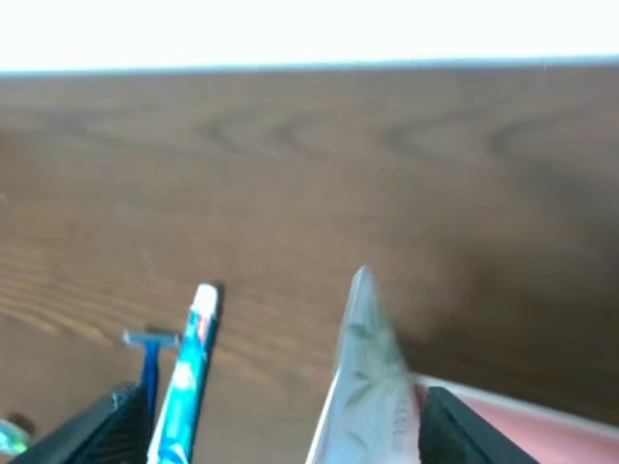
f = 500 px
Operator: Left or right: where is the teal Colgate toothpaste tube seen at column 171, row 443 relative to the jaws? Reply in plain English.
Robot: Relative to my fingers, the teal Colgate toothpaste tube seen at column 171, row 443 is on my left.
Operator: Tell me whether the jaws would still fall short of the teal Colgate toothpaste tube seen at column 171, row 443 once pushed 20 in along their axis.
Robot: no
